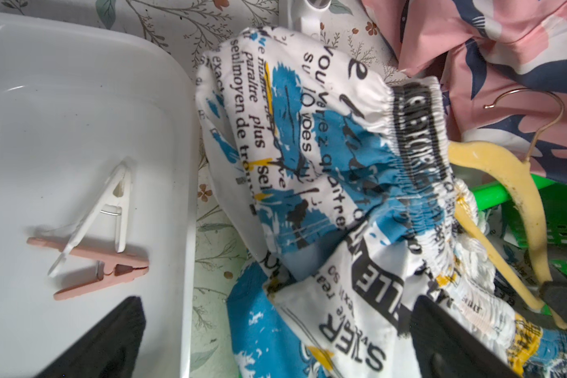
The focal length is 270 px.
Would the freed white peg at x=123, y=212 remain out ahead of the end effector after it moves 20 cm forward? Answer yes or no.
No.

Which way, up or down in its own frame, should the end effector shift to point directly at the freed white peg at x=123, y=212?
Shift down.

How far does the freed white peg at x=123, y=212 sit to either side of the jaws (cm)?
Roughly 11.2 cm to the left.

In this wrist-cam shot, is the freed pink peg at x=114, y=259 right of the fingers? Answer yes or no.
No.

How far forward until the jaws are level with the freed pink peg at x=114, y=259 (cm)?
Something like 7.9 cm.

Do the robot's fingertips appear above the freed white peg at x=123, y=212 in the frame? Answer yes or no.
No.

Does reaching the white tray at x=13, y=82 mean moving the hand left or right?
The answer is left.

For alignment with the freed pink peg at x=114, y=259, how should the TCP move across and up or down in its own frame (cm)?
It's 11.5 cm to the left and 6.1 cm down in the gripper's frame.

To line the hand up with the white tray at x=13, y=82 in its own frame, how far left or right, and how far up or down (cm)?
Aligning the claw with the white tray at x=13, y=82 in gripper coordinates takes 18.6 cm to the left and 4.4 cm up.

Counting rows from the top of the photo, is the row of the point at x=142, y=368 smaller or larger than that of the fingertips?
The row number is larger for the point at x=142, y=368.

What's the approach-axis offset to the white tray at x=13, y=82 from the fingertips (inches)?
5.2 in along the approach axis.

